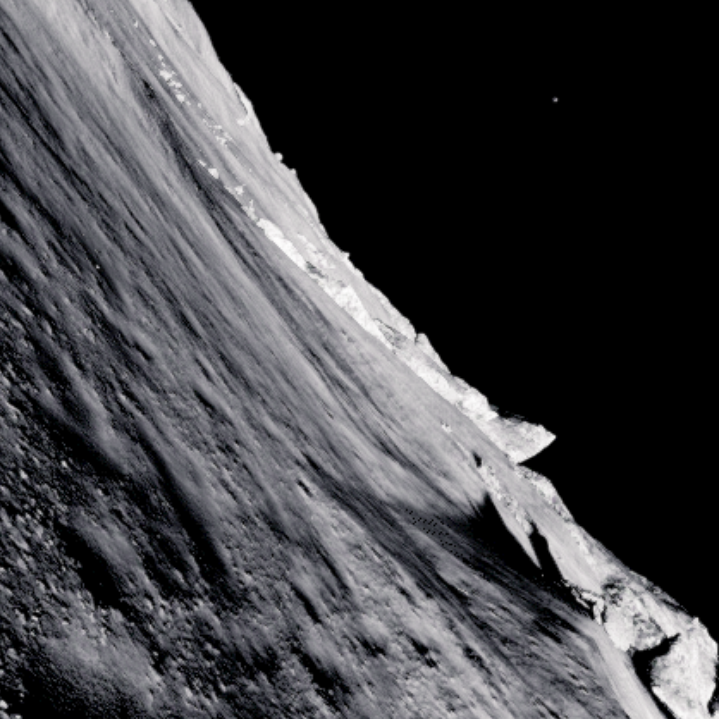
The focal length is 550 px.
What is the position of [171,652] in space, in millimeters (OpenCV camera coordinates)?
(-1318, 2064, 4219)

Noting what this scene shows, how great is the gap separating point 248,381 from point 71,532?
8.06m

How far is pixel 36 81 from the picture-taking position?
11.0m

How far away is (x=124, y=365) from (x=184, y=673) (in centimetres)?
362

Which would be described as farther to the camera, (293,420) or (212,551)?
(293,420)

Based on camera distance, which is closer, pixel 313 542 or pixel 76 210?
pixel 76 210

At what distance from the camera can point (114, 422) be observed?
5.55 meters

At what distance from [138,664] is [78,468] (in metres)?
1.49

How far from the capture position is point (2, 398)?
4080mm

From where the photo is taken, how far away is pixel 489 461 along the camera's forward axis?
41940mm

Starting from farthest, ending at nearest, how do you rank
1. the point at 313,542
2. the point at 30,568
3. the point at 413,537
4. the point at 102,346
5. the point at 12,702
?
the point at 413,537
the point at 313,542
the point at 102,346
the point at 30,568
the point at 12,702

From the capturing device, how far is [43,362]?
16.2ft

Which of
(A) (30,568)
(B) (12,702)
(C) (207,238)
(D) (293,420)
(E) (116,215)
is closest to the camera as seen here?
(B) (12,702)

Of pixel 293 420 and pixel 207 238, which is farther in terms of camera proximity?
pixel 207 238

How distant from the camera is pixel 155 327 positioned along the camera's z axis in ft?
28.3

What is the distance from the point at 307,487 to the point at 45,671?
7.71 m

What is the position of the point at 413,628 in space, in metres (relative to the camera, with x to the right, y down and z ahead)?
(1.03, 4.84, 10.34)

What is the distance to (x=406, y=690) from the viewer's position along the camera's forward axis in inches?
349

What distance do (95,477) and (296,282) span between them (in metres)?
28.4

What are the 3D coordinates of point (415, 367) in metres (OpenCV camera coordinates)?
(4.69, 0.49, 44.88)

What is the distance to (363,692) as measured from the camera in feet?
24.4

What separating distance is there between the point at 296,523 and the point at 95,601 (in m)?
5.49

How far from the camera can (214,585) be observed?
18.1 feet
